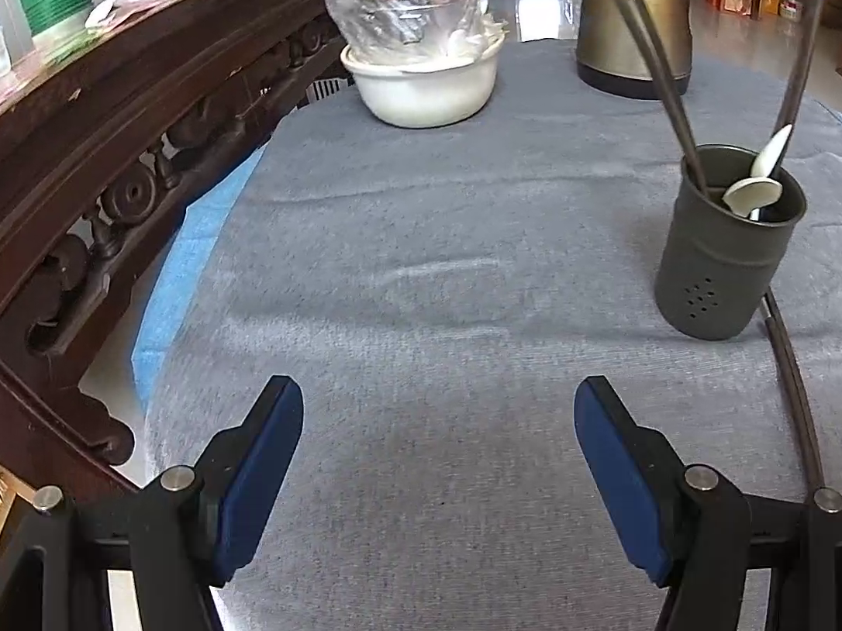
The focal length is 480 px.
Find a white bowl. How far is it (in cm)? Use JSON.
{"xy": [412, 100], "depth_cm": 48.2}
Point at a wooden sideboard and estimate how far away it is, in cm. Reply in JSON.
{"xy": [76, 170], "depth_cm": 30.7}
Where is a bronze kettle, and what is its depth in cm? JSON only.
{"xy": [610, 62], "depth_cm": 51.8}
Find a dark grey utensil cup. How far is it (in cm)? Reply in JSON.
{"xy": [717, 264], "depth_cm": 24.0}
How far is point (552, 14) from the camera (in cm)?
280.5
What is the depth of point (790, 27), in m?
2.69
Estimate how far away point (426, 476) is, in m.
0.24
